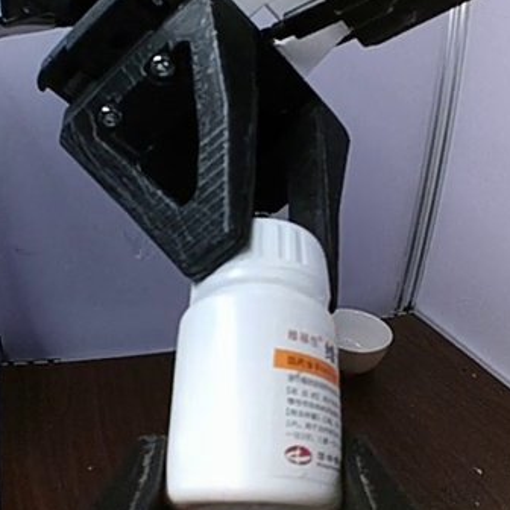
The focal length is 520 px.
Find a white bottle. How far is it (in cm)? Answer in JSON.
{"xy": [255, 416], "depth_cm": 7.6}
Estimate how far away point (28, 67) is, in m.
0.602
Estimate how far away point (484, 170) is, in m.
0.783
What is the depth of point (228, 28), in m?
0.134
